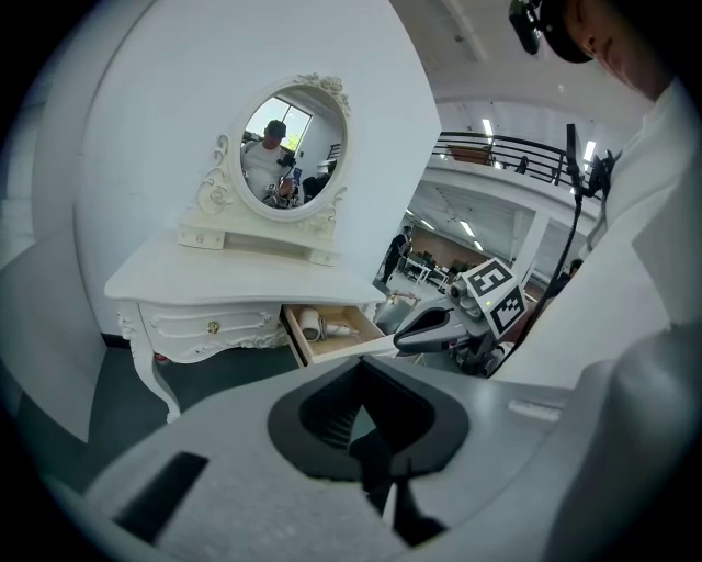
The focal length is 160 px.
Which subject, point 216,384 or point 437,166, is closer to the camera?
point 216,384

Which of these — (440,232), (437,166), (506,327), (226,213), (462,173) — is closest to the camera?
(506,327)

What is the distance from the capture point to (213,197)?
0.494 meters

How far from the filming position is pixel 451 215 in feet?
13.532

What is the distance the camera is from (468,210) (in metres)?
3.514

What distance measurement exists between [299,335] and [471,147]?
13.568 ft

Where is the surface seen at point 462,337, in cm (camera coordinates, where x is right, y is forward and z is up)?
(14.9, 19.9, -8.1)

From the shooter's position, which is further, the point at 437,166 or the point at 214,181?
the point at 437,166

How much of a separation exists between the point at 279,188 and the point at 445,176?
330.2cm

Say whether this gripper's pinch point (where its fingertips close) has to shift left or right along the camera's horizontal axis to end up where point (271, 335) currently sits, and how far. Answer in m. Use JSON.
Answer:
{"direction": "left", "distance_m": 0.300}

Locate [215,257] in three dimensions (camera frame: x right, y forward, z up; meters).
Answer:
(-0.485, 0.476, 0.077)

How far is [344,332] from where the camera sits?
59.0 centimetres

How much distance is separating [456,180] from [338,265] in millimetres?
3070

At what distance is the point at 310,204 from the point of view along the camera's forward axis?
76.6cm

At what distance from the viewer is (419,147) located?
964mm

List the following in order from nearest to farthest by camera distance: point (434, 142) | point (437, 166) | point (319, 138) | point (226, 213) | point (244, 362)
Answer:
point (226, 213)
point (319, 138)
point (244, 362)
point (434, 142)
point (437, 166)

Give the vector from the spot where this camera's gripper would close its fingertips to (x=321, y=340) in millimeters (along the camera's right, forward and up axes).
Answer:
(-125, 455, -166)

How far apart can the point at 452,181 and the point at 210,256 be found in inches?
142.04

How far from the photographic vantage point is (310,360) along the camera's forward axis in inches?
15.52

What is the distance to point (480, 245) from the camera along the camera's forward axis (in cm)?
434.7

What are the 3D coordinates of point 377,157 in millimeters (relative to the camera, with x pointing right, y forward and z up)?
(137, 846, 722)

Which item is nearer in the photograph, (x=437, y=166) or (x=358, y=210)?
(x=358, y=210)

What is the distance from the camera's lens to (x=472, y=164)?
2205mm

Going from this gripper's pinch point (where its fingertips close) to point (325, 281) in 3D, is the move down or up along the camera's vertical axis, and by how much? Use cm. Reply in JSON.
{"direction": "up", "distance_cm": 4.5}

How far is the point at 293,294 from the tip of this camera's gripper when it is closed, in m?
0.440

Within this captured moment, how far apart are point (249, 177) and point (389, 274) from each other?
13.347 ft

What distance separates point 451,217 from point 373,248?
4.249m
